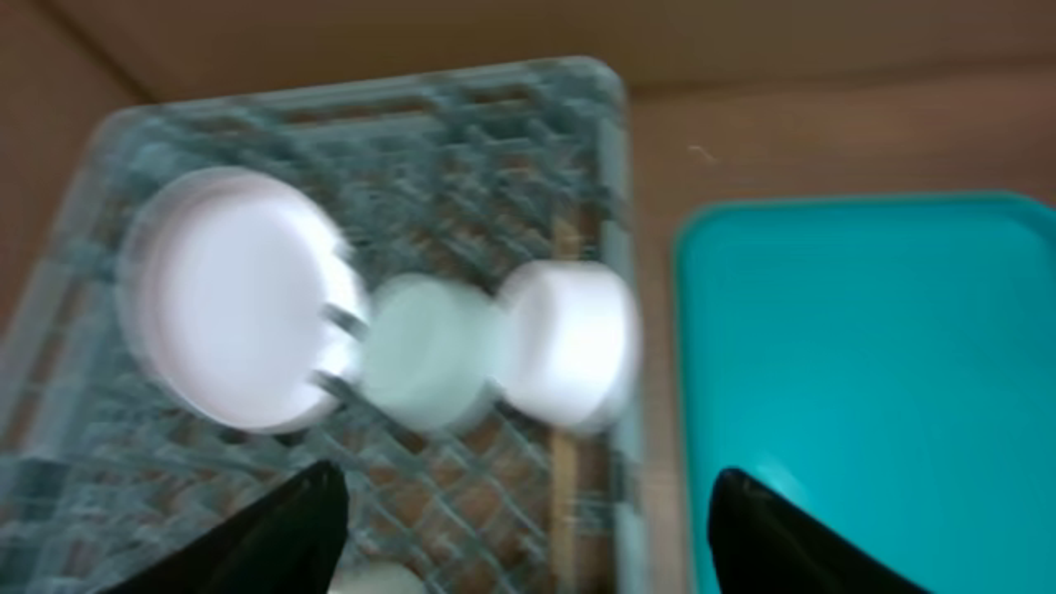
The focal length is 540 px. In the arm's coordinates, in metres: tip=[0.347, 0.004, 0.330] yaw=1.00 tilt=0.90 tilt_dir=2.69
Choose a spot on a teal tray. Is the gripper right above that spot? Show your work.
Teal tray: at (867, 302)
Where the gripper would land: (590, 535)
Error right in the image ≈ 0.230 m
Error up in the image ≈ 0.174 m
Image right, in the arm's axes = (cos(yaw), sin(yaw)) = (cos(1.00), sin(1.00)) = (0.540, 0.841)
Image up, in the arm's axes = (-sin(yaw), cos(yaw)) = (-0.841, 0.540)
Move = error right · image right + error up · image up = 0.230 · (0.540, 0.841) + 0.174 · (-0.841, 0.540) = (-0.022, 0.287) m
Target = tip + move = (0.347, 0.004) + (-0.022, 0.287) = (0.325, 0.291) m
Distance to move = √((-0.022)² + 0.287²) = 0.288 m
Lined up (within 0.02 m)? 0.288 ≥ 0.02, so no
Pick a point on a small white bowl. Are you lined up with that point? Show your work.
Small white bowl: at (233, 269)
Where the gripper would land: (590, 535)
Error right in the image ≈ -0.248 m
Error up in the image ≈ 0.170 m
Image right, in the arm's axes = (cos(yaw), sin(yaw)) = (cos(1.00), sin(1.00)) = (0.540, 0.841)
Image up, in the arm's axes = (-sin(yaw), cos(yaw)) = (-0.841, 0.540)
Move = error right · image right + error up · image up = -0.248 · (0.540, 0.841) + 0.170 · (-0.841, 0.540) = (-0.277, -0.117) m
Target = tip + move = (0.347, 0.004) + (-0.277, -0.117) = (0.070, -0.113) m
Distance to move = √((-0.277)² + (-0.117)²) = 0.301 m
Lined up (within 0.02 m)? 0.301 ≥ 0.02, so no
